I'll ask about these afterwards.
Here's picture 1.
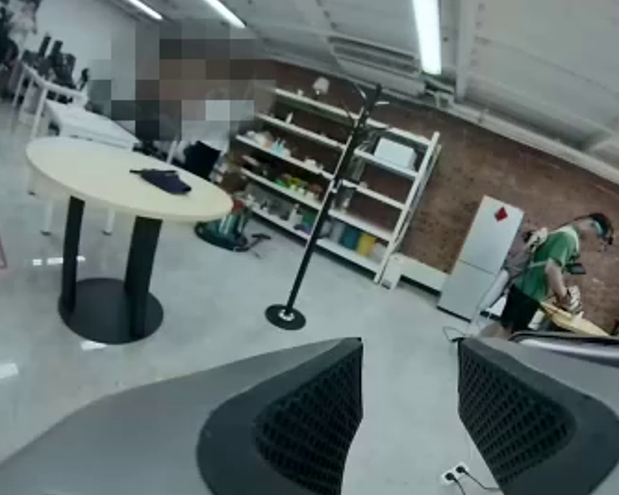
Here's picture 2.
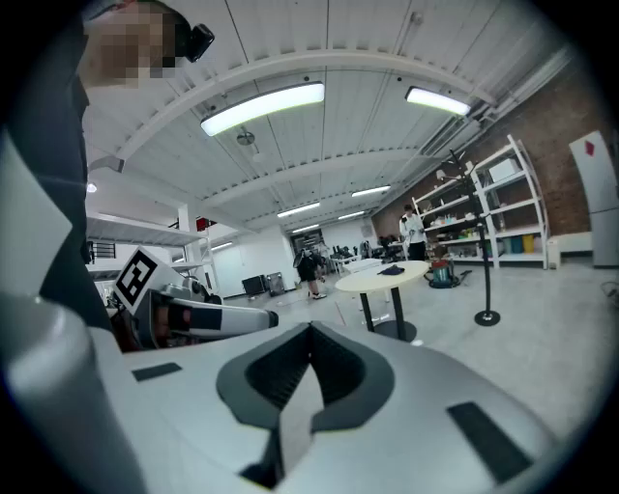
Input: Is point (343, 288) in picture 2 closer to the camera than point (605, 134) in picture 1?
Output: Yes
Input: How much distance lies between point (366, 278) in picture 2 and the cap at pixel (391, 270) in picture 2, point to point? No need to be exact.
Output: 0.3 m
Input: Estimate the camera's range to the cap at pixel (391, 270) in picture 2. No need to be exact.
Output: 1.3 m
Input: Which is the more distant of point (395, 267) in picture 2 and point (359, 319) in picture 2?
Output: Point (359, 319) in picture 2
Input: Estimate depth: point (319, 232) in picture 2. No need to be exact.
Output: 5.7 m
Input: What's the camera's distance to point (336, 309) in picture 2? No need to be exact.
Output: 2.8 m
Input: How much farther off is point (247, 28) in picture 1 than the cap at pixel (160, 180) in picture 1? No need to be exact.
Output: 3.2 m
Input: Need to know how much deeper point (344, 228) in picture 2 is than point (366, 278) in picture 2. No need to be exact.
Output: 4.3 m
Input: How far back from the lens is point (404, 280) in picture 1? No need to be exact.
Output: 3.8 m
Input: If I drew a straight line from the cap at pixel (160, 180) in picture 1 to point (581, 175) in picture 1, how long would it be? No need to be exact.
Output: 4.5 m
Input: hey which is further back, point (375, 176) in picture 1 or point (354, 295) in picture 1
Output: Point (375, 176) in picture 1
